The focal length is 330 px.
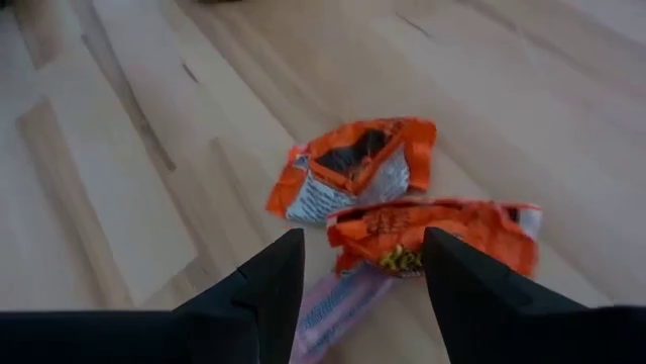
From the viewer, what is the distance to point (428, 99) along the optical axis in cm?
15.8

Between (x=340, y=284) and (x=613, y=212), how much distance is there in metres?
0.108

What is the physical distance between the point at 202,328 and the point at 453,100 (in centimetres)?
14.8

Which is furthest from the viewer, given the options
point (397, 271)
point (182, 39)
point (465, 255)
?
point (182, 39)

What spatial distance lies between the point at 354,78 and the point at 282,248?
11.4 cm

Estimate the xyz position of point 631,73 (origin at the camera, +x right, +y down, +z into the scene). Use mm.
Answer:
(129, -46, 138)

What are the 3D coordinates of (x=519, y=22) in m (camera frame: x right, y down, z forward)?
(0.095, -0.078, 0.158)

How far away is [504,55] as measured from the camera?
155mm

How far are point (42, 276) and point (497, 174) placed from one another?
24.3 centimetres

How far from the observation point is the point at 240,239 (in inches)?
6.28

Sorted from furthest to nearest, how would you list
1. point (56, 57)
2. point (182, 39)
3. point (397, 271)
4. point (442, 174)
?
1. point (56, 57)
2. point (182, 39)
3. point (442, 174)
4. point (397, 271)

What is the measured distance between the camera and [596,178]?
0.422 ft

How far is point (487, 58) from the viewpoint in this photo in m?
0.157

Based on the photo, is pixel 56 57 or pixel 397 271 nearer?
pixel 397 271

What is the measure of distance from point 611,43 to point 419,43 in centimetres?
8.2

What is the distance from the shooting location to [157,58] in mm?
216

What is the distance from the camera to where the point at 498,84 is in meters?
0.151

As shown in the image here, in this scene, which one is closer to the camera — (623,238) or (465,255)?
(465,255)

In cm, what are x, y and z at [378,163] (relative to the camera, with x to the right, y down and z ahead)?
(2.1, -0.8, 13.3)

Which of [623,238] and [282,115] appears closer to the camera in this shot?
[623,238]

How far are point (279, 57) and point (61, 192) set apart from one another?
0.157 m

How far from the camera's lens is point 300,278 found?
0.094 metres

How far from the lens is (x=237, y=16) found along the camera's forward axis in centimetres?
20.9
